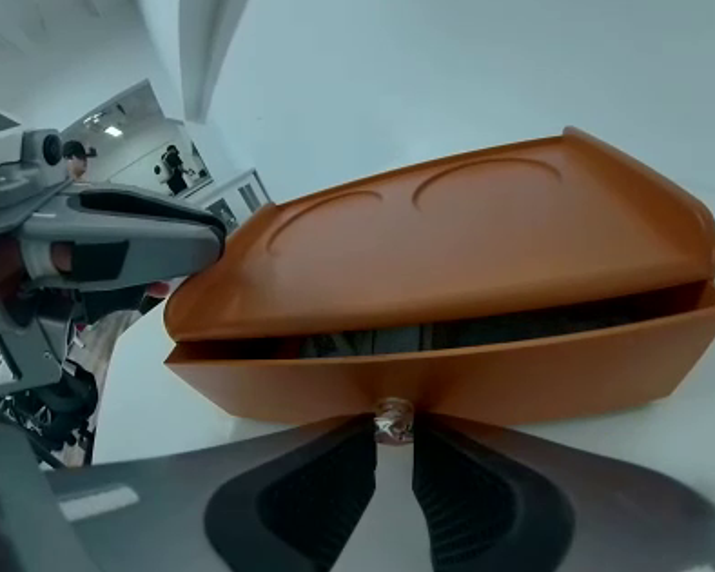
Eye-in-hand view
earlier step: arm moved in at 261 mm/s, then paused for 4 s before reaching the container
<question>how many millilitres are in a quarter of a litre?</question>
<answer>a quarter of a litre is 250 millilitres.</answer>
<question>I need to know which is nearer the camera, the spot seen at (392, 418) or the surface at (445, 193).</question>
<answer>The spot seen at (392, 418) is closest.</answer>
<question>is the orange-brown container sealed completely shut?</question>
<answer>no, there's a dark gap showing along its front.</answer>
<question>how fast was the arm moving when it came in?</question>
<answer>it moved in at 261 mm/s.</answer>
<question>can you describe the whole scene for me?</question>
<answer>an orange-brown container with a sloped front sits on a pale surface, with a gripper right up against it and a small shiny thing between the fingertips. another grey gripper reaches in from the left. people can be seen in the bright room behind.</answer>
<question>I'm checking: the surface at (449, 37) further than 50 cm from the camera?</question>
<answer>no</answer>
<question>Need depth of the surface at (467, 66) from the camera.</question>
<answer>Roughly 30.9 cm.</answer>
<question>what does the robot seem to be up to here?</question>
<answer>opening or closing a container</answer>
